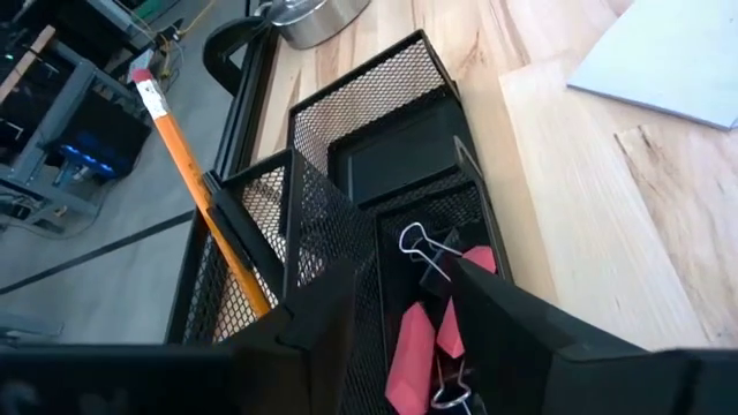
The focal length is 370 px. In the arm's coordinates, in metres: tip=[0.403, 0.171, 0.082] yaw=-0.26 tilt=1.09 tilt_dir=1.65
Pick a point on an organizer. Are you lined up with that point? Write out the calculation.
Organizer: pixel (392, 173)
Spot straight below the gripper: (496, 348)
Error right in the image: about -0.041 m
Error up in the image: about 0.115 m
Image right, in the arm's axes = (cos(yaw), sin(yaw)) = (cos(-0.26), sin(-0.26)) = (0.966, -0.257)
Image up, in the arm's axes = (-sin(yaw), cos(yaw)) = (0.257, 0.966)
Move = error right * image right + error up * image up = -0.041 * (0.966, -0.257) + 0.115 * (0.257, 0.966) = (-0.010, 0.122) m
Target = tip + move = (0.403, 0.171) + (-0.010, 0.122) = (0.393, 0.293) m
Distance to move = sqrt((-0.010)^2 + 0.122^2) = 0.122 m
Lined up (within 0.02 m)? 0.122 >= 0.02, so no
